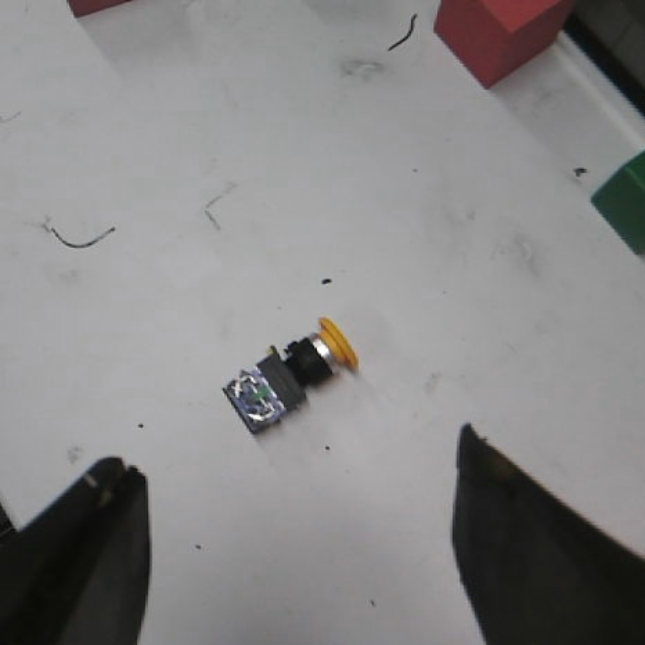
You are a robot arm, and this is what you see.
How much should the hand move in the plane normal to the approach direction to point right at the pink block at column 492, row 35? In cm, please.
right: 12.3cm, up: 8.5cm
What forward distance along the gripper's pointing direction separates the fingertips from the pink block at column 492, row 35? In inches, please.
14.3in
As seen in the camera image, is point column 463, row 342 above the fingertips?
yes
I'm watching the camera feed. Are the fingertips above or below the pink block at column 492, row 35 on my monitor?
below
